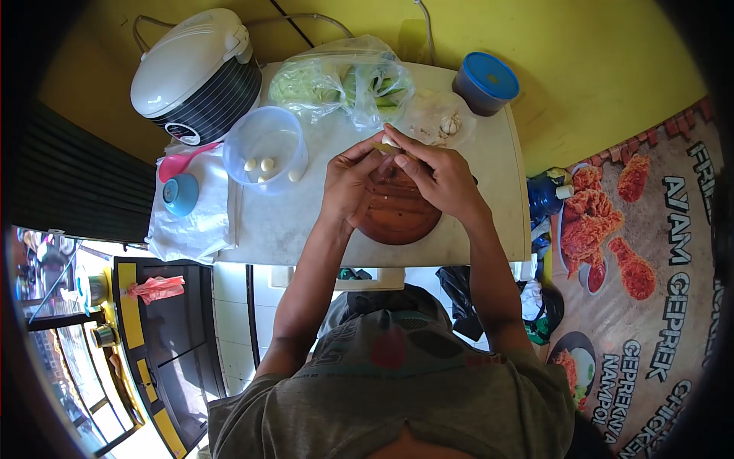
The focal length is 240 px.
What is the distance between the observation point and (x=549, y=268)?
129.0cm

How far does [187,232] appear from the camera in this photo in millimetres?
403

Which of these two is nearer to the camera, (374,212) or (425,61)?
(374,212)

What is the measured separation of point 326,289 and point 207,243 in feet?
0.933

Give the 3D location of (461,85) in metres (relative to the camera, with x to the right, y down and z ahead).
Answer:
(0.215, -0.335, 0.457)

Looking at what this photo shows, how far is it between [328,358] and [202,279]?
127.9cm

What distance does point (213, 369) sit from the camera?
3.326ft

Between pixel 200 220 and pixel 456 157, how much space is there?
497 millimetres

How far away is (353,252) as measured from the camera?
1.456 feet

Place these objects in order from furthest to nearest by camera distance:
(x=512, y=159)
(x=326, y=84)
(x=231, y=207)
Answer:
(x=512, y=159), (x=231, y=207), (x=326, y=84)

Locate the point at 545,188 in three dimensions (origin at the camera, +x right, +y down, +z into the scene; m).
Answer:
(1.113, -0.241, 1.191)

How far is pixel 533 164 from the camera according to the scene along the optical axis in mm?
1174

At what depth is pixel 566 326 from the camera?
3.397 feet

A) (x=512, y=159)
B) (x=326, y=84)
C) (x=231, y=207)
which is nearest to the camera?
(x=326, y=84)

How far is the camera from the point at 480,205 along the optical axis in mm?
287

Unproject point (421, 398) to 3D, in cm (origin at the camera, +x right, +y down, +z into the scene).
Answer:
(4.4, 15.3, 16.3)

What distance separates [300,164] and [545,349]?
180.6 cm

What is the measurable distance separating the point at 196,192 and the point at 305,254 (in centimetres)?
33.5

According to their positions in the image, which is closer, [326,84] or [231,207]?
[326,84]

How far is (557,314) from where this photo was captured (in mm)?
1098

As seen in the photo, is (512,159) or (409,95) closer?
(409,95)

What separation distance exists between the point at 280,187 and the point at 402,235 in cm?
25.5

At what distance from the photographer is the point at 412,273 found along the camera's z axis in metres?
1.396
